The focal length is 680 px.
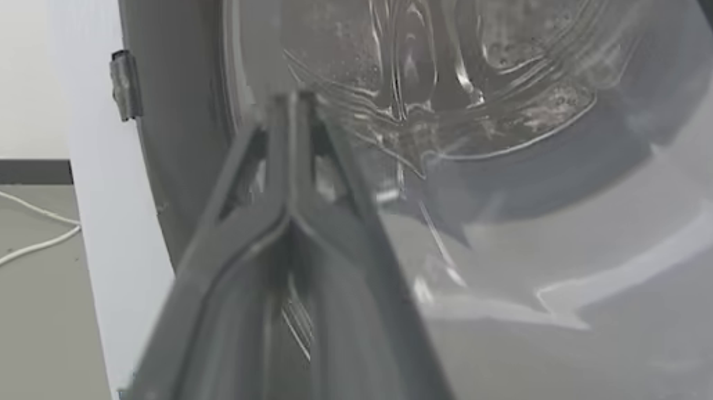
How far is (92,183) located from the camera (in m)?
0.52

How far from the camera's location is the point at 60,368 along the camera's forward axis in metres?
0.85

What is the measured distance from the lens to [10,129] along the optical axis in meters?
1.15

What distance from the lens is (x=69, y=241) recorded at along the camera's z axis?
41.76 inches

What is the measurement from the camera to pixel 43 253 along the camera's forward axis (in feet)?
3.42

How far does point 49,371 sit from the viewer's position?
0.85 metres

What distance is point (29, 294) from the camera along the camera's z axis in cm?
96.5

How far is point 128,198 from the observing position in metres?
0.52

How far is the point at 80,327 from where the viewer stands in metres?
0.91
